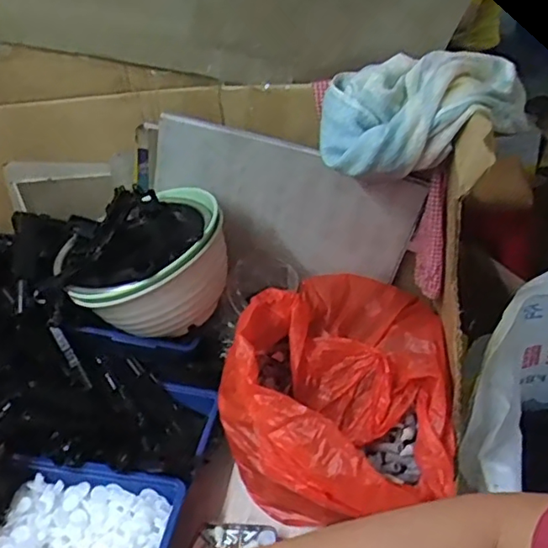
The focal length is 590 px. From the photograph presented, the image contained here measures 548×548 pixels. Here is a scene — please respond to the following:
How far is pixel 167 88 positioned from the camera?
62.7 cm

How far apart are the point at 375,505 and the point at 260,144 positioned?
34.8 centimetres

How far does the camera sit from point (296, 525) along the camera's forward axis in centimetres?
51.9

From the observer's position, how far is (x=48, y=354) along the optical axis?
580mm

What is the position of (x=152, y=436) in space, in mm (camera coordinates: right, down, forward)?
(-118, 158, 576)

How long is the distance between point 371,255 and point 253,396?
243 millimetres

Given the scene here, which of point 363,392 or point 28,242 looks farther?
point 28,242

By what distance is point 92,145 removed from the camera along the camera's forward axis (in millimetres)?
650

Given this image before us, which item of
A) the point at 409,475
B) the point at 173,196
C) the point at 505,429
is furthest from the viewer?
the point at 173,196

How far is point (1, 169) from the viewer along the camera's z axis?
0.679 m

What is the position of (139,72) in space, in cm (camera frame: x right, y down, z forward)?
(-14.1, -21.2, 62.5)

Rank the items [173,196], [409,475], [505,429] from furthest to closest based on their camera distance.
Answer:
1. [173,196]
2. [505,429]
3. [409,475]

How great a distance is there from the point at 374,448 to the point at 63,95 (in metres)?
0.477

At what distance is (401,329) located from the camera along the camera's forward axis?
1.953 ft

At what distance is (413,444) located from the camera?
0.524 m

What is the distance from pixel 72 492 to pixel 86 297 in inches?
6.63

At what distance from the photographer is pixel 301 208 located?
63.7 centimetres

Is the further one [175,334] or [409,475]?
[175,334]

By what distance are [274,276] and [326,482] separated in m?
0.254

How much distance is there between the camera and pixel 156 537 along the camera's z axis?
47.6 centimetres

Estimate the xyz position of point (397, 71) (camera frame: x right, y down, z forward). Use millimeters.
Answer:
(112, -183, 534)

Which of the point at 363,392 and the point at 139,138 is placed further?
the point at 139,138

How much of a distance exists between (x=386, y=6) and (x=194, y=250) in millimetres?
255
